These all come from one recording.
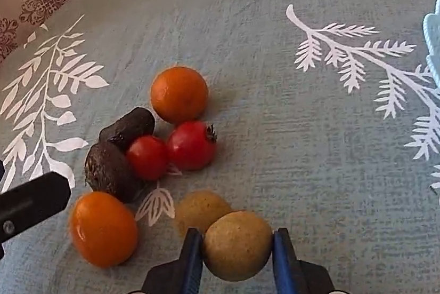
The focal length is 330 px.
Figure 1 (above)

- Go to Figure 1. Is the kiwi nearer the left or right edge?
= left
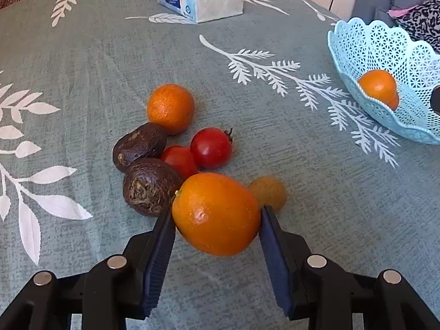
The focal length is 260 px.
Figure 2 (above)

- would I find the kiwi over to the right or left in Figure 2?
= left
